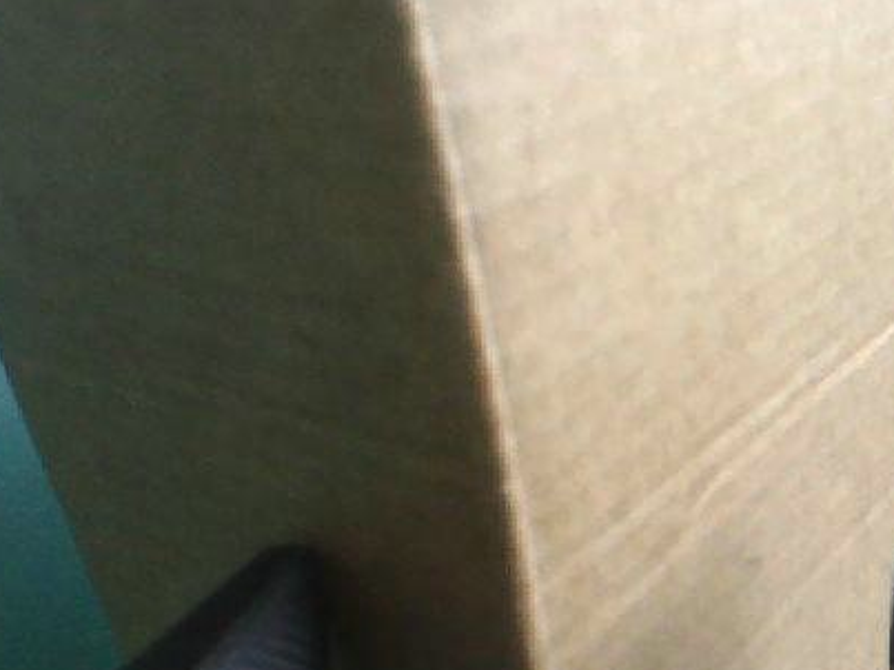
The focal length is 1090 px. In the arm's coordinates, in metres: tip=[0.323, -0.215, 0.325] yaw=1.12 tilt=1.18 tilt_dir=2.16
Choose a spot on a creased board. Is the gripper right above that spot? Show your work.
Creased board: at (675, 296)
Going straight down, the gripper lands at: (613, 617)
Error right in the image ≈ -0.010 m (as if seen from straight overhead; perspective puts the point's pixel right of the landing spot)
Error up in the image ≈ 0.030 m
Image right, in the arm's axes = (cos(yaw), sin(yaw)) = (cos(1.12), sin(1.12)) = (0.436, 0.900)
Image up, in the arm's axes = (-sin(yaw), cos(yaw)) = (-0.900, 0.436)
Move = error right × image right + error up × image up = -0.010 × (0.436, 0.900) + 0.030 × (-0.900, 0.436) = (-0.031, 0.004) m
Target = tip + move = (0.323, -0.215) + (-0.031, 0.004) = (0.292, -0.211) m
Distance to move = √((-0.031)² + 0.004²) = 0.031 m
Lined up (within 0.02 m)? 0.031 ≥ 0.02, so no
